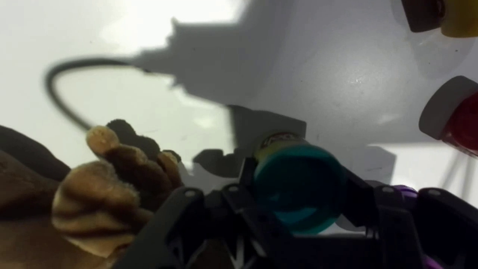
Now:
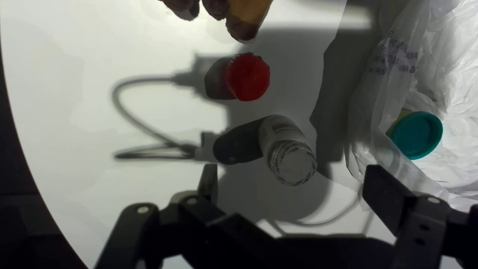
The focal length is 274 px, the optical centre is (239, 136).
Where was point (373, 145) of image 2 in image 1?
out of view
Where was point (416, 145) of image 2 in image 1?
out of view
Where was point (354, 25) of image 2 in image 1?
out of view
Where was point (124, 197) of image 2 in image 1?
out of view
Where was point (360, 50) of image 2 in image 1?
out of view
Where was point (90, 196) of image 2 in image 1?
out of view
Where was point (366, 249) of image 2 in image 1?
on the gripper
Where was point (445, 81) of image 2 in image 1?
out of view
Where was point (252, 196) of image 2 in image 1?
out of view
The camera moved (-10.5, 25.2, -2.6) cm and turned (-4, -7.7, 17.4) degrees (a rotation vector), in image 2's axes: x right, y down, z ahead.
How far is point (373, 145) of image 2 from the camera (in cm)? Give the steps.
Match in image 1: out of view, so can't triangulate
Estimated depth ~ 26.8 cm
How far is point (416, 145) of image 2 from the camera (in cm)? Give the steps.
Match in image 1: out of view, so can't triangulate
Estimated depth ~ 28.0 cm
